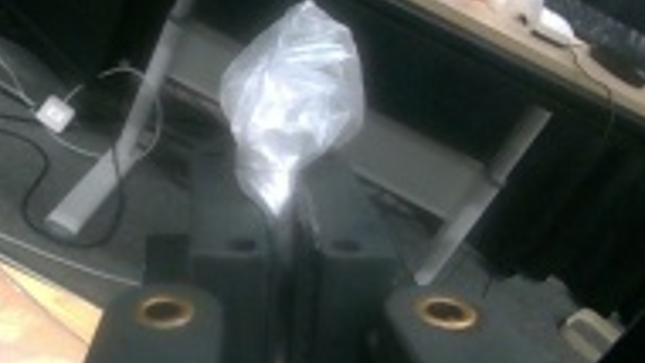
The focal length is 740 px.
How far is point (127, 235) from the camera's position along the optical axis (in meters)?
1.499

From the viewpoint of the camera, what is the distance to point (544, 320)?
1.993 metres

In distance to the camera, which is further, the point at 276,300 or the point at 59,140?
the point at 59,140

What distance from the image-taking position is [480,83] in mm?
1577

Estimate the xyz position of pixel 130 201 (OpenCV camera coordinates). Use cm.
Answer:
(-42.5, 4.5, 158.9)

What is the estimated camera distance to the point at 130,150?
5.278ft

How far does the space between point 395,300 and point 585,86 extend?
0.983 meters

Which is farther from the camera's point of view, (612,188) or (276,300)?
(612,188)

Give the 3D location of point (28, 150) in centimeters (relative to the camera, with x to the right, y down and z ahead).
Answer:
(-65.7, -6.9, 157.3)

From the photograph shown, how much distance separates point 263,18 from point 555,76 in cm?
73.8

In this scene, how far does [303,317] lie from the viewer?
8.4 cm

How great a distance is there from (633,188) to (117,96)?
1280 mm

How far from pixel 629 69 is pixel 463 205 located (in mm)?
548

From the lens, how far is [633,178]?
1.941m

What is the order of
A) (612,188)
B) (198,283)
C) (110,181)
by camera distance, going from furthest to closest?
1. (612,188)
2. (110,181)
3. (198,283)

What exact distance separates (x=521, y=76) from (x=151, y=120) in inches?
35.03

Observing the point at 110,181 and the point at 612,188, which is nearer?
the point at 110,181

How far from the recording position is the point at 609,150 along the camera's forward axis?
1.917 meters

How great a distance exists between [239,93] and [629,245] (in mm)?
2087

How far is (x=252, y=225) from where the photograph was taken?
8.6 cm

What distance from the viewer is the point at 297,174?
0.097 meters

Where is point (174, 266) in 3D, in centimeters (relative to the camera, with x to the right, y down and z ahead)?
(-1.7, 1.0, 8.5)

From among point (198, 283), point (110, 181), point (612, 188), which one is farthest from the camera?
point (612, 188)
